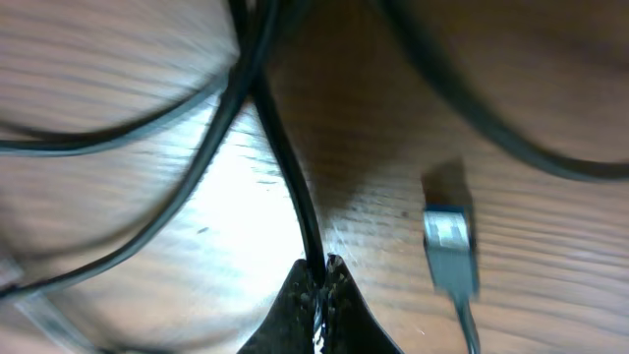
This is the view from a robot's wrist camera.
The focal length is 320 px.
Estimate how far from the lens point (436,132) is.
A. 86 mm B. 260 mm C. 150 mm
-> A
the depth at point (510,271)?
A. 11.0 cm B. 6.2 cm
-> A
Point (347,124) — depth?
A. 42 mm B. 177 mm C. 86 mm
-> C
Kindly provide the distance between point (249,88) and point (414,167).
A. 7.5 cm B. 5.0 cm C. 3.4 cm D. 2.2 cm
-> B
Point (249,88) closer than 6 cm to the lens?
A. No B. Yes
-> A
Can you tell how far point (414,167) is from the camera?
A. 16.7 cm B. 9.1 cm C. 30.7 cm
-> B
